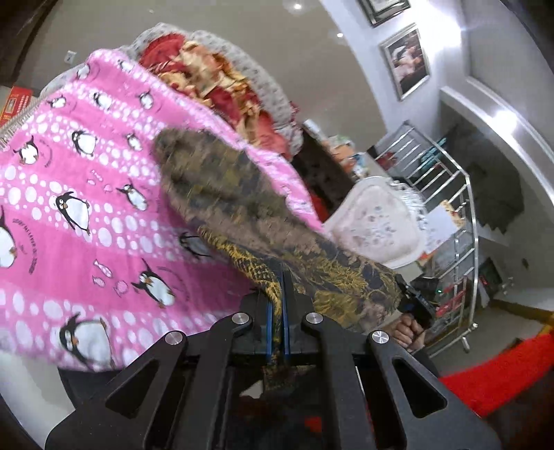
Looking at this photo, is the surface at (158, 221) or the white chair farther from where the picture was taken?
The white chair

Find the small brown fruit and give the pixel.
There isn't a small brown fruit in this view.

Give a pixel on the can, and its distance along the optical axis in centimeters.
I can't see the can here.

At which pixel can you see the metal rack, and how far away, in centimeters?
(447, 193), 205.7cm

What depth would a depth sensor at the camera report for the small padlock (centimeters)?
The camera can't see the small padlock from here.

